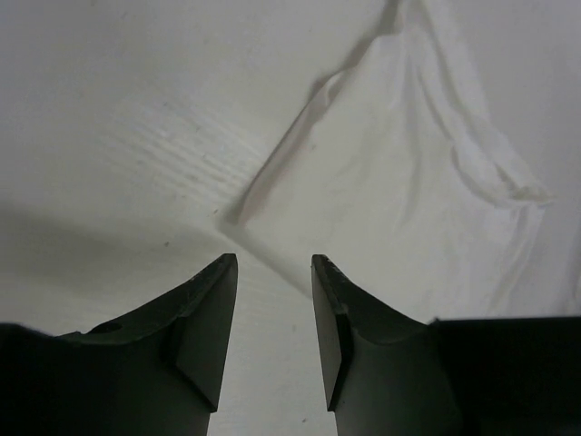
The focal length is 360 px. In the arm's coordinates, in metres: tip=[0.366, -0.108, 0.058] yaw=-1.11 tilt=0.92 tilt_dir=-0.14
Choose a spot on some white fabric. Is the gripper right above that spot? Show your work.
White fabric: at (392, 179)
Where the gripper would land: (223, 243)
Error right in the picture ≈ 0.132 m
Error up in the picture ≈ 0.029 m
Picture right, in the arm's axes = (cos(yaw), sin(yaw)) = (cos(-1.11), sin(-1.11)) = (0.445, -0.896)
Picture up, in the arm's axes = (-sin(yaw), cos(yaw)) = (0.896, 0.445)
Move = error right * picture right + error up * picture up = 0.132 * (0.445, -0.896) + 0.029 * (0.896, 0.445) = (0.085, -0.105) m
Target = tip + move = (0.366, -0.108) + (0.085, -0.105) = (0.451, -0.213) m
Length of the move = sqrt(0.085^2 + (-0.105)^2) = 0.135 m
Lined up (within 0.02 m)? 0.135 >= 0.02, so no
